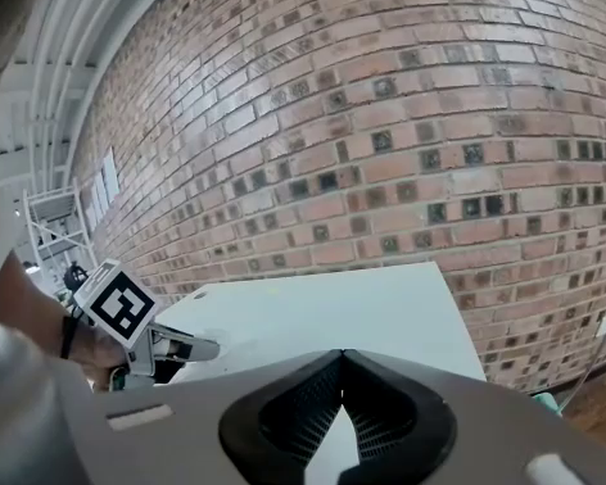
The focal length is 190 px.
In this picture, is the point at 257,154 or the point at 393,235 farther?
the point at 257,154

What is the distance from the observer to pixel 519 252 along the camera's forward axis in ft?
0.93

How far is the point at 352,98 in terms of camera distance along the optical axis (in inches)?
14.71

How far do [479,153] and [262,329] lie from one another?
578mm

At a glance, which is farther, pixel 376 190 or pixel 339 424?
pixel 376 190

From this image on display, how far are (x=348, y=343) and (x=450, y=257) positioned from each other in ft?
1.08

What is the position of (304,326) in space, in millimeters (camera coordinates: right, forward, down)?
(0, 318, 145)

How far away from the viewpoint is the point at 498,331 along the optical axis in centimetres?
34.3

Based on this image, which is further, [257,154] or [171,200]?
[171,200]

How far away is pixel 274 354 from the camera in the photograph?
0.27m

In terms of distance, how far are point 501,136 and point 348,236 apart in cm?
43.2

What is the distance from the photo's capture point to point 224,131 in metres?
0.54

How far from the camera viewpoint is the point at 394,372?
0.07 meters

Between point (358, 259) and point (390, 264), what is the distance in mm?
83

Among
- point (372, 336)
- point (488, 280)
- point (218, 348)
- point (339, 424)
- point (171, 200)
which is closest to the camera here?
point (339, 424)

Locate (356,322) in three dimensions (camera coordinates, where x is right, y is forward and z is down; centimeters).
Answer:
(8.2, 28.3, 12.8)

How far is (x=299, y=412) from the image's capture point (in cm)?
6.6

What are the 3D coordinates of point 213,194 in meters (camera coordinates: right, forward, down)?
(-0.293, 0.618, -0.156)

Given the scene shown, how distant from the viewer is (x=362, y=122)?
38.1cm

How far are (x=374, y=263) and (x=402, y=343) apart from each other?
271mm

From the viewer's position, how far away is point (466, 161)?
30.4cm

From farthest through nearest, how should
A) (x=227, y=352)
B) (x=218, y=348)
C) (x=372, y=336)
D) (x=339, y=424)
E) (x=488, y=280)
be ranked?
1. (x=488, y=280)
2. (x=227, y=352)
3. (x=218, y=348)
4. (x=372, y=336)
5. (x=339, y=424)

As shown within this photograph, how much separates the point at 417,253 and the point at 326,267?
0.24m
